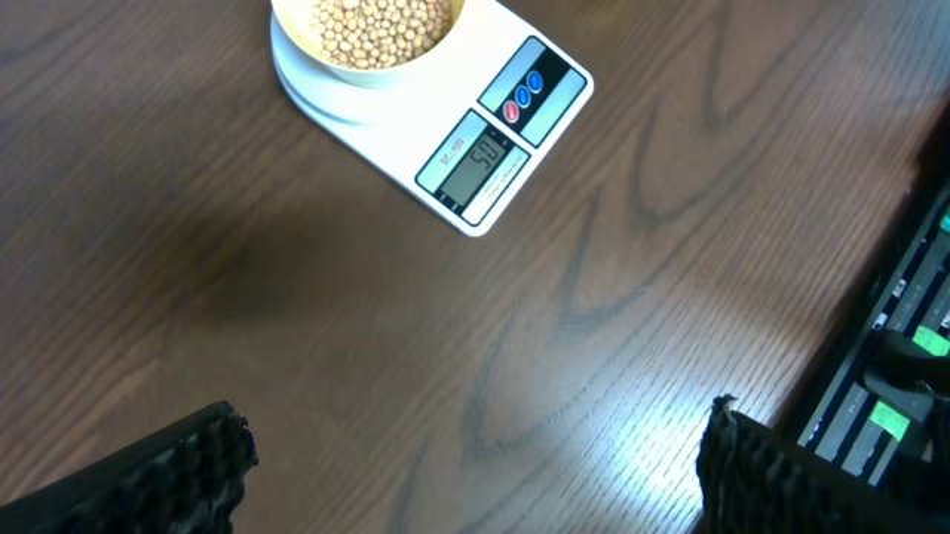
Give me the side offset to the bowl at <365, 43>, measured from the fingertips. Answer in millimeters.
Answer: Left 74 mm.
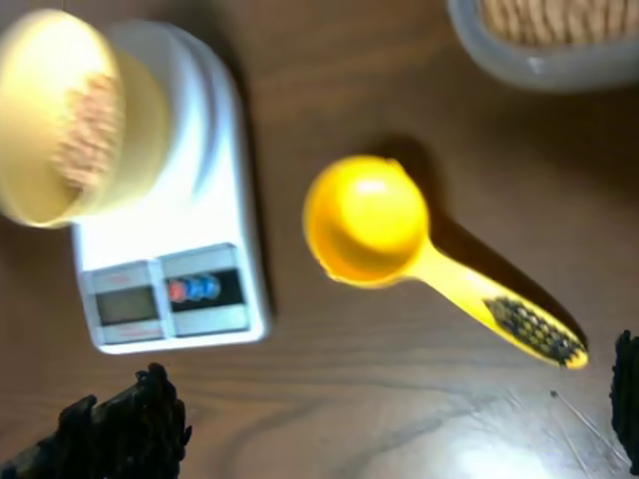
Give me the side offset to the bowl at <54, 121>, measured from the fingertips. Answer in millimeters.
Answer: Left 213 mm.
